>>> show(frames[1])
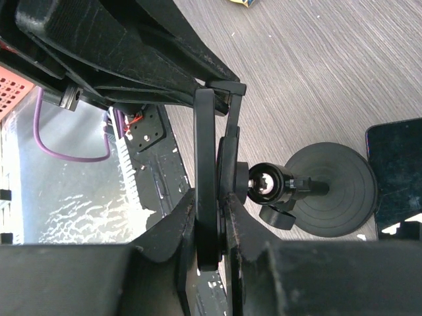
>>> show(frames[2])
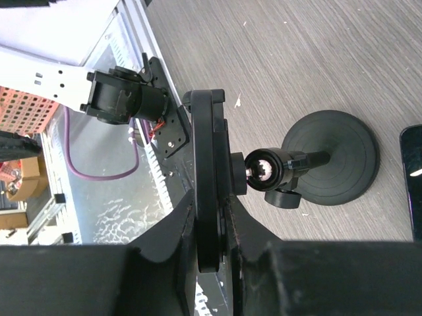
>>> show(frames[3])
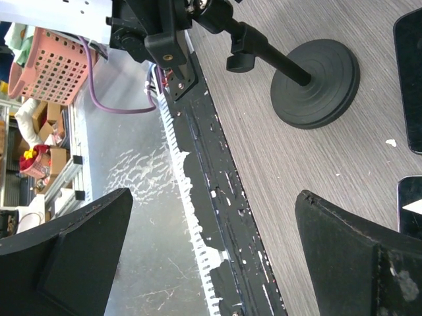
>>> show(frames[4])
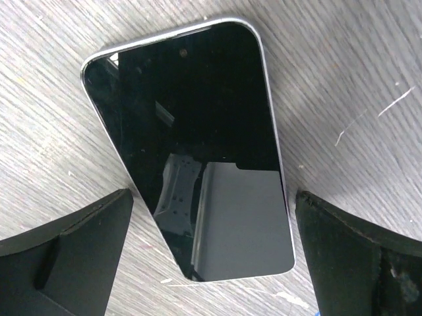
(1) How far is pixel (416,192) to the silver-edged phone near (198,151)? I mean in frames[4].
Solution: 11.4 centimeters
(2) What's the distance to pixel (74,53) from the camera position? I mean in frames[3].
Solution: 84.4 centimeters
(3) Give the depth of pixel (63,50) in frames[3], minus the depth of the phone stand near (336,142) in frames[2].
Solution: 48.9 centimeters
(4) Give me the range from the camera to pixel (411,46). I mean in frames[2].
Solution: 29.5 centimeters
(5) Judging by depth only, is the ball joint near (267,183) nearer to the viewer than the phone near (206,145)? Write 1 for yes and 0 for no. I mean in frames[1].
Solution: 0
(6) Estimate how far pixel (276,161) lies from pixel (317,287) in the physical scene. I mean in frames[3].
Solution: 27.2 centimeters
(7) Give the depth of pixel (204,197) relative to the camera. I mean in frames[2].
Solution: 10.1 centimeters
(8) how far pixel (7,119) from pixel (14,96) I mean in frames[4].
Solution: 1.3 centimeters
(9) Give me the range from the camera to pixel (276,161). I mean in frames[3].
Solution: 38.1 centimeters
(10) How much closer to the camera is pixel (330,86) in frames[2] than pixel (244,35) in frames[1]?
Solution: 12.2 centimeters
